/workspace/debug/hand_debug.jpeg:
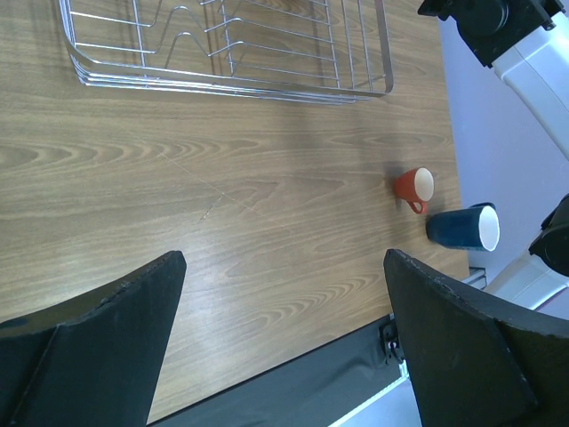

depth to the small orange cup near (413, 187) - 61.4 cm
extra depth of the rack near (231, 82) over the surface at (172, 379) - 6.4 cm
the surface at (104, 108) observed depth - 37.0 cm
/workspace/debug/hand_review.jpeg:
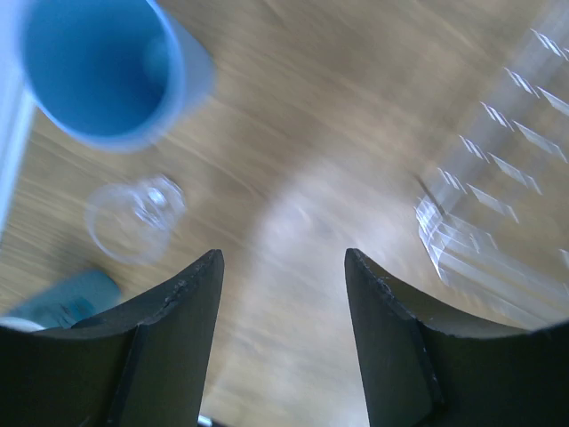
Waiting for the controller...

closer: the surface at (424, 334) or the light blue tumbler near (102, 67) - The surface at (424, 334)
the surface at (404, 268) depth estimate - 35.7 cm
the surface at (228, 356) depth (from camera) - 40.4 cm
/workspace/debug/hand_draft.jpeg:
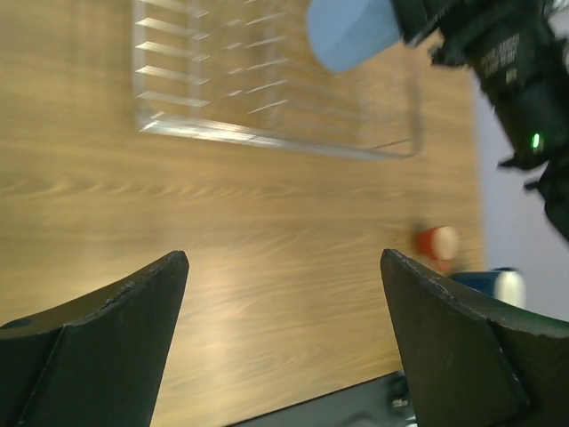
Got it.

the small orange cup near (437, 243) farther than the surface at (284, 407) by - 14.0 cm
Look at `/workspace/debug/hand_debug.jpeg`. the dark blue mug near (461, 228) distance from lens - 64.6 cm
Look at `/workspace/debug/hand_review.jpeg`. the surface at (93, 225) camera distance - 35.4 cm
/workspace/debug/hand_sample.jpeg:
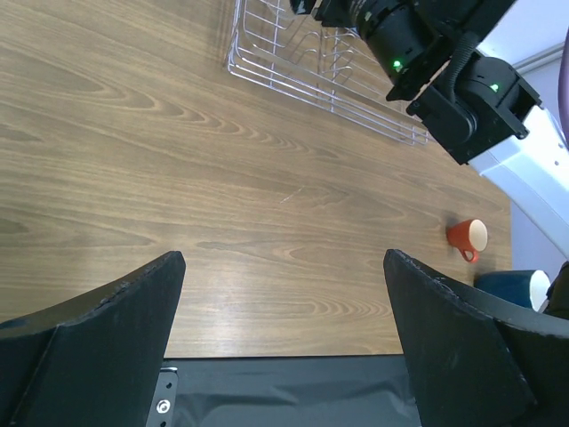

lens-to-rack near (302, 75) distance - 54.7 cm
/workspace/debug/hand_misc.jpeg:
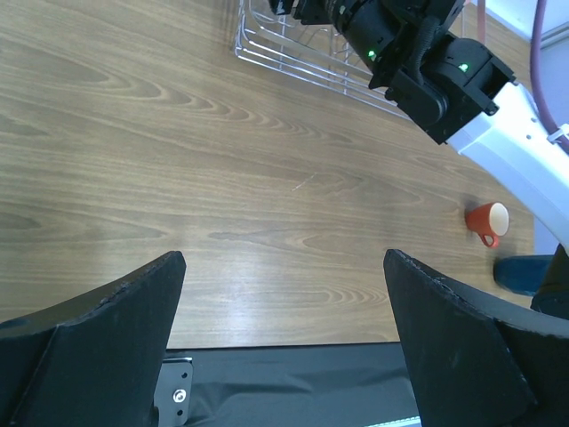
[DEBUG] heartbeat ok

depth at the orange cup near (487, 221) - 63.0 cm
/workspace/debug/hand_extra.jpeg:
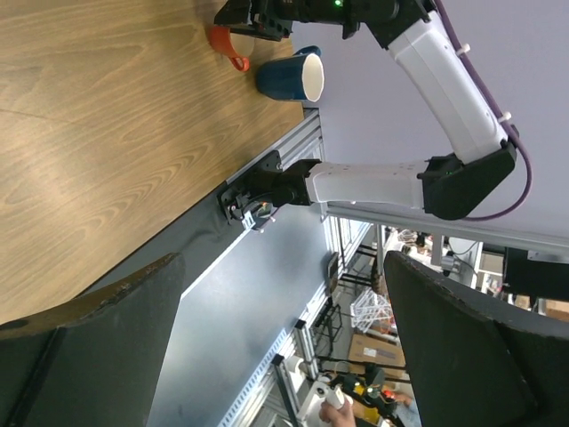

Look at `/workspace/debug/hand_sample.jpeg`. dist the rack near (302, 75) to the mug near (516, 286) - 55.1 cm
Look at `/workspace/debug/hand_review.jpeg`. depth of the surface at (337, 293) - 37.0 cm
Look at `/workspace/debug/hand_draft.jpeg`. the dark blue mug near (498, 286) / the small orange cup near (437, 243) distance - 13.3 cm
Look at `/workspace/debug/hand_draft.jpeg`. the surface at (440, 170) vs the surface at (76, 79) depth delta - 36.4 cm
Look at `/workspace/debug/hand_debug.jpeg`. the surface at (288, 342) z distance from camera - 49.4 cm
